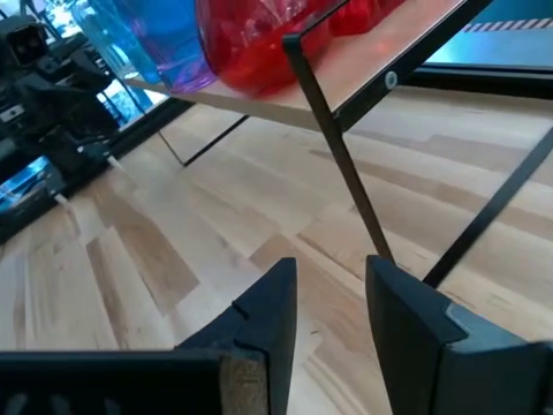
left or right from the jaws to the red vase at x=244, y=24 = left
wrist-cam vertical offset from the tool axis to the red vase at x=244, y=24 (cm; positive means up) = +7.7
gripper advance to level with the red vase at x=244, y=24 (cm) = 10.7
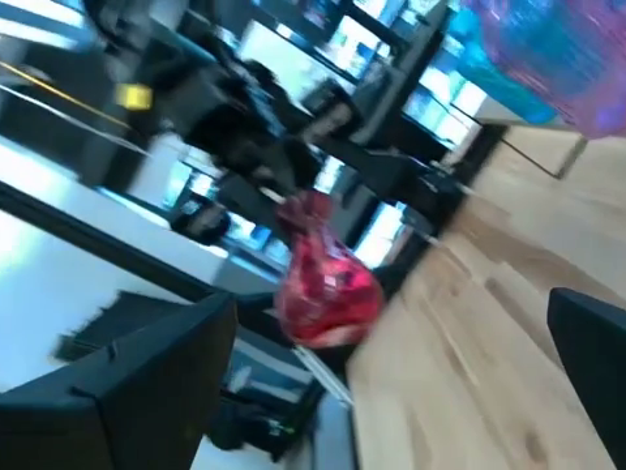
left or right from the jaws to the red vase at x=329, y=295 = left
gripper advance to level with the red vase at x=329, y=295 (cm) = 13.1
